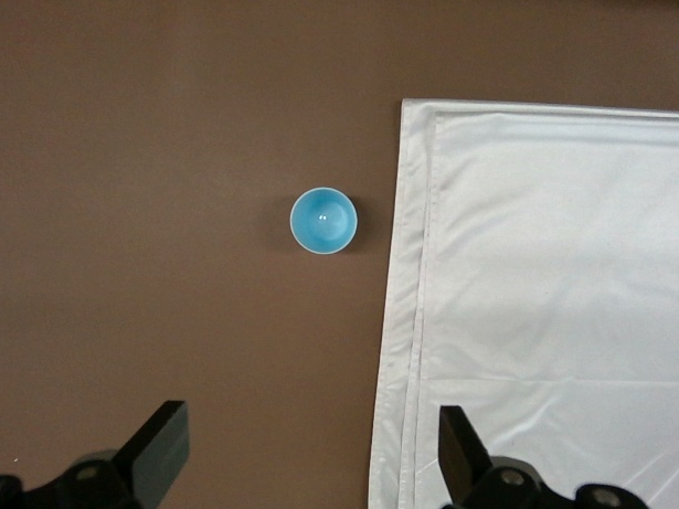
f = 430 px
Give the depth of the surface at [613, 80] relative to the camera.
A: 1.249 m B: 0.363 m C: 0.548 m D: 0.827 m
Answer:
C: 0.548 m
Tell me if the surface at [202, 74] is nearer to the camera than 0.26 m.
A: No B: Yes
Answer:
A: No
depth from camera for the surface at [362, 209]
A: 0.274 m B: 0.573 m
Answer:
B: 0.573 m
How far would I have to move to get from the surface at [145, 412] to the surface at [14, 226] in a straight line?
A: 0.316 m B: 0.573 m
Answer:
A: 0.316 m
